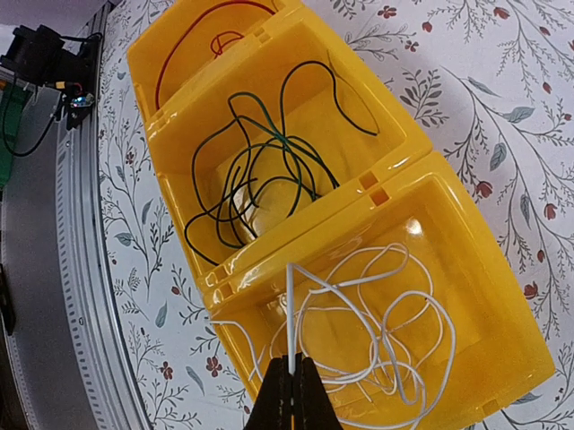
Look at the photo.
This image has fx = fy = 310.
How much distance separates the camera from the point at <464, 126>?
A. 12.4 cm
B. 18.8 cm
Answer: B.
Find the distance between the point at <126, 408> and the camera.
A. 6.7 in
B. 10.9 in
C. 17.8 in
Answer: B.
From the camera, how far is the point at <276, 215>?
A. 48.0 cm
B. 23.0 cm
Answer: B.
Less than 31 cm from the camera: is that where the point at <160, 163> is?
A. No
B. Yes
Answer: B.
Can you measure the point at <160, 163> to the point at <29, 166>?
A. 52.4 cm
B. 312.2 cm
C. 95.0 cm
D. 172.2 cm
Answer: A.
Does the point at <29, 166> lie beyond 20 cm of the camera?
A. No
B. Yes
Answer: B.
